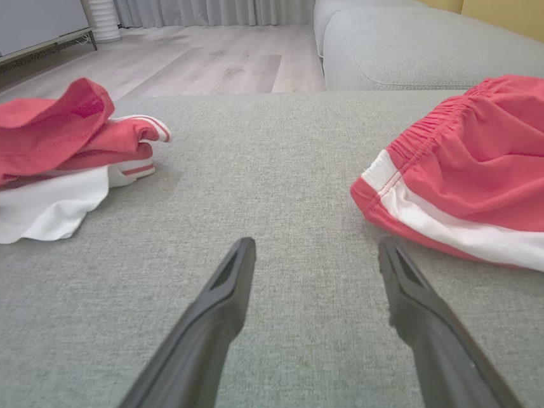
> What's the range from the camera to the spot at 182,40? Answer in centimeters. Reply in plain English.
The spot at 182,40 has a depth from the camera of 279.9 cm.
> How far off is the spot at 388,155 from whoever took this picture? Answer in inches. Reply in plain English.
Seen from the camera, the spot at 388,155 lies at a depth of 6.5 in.
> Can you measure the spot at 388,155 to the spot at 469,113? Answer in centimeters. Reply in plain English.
A string stretched from the spot at 388,155 to the spot at 469,113 would measure 5.4 cm.
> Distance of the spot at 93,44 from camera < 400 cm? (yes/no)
Yes.
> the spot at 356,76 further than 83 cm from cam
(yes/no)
No.
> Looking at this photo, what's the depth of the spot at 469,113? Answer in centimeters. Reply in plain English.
The spot at 469,113 appears at a camera distance of 16.4 cm.
